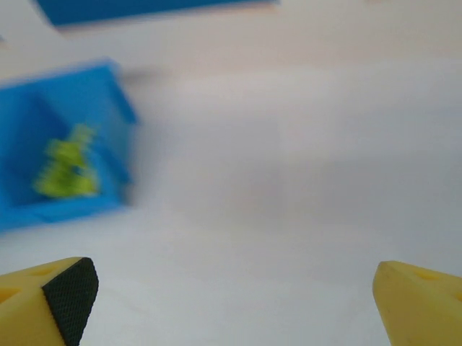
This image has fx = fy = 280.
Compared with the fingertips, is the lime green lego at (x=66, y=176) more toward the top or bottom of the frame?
Top
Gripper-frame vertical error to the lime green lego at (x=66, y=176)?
Down by 136 mm
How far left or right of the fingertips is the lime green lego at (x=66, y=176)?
Left by 265 mm
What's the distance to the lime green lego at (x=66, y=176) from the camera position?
Approximately 450 mm
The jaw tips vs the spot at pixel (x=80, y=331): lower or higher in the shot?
Higher
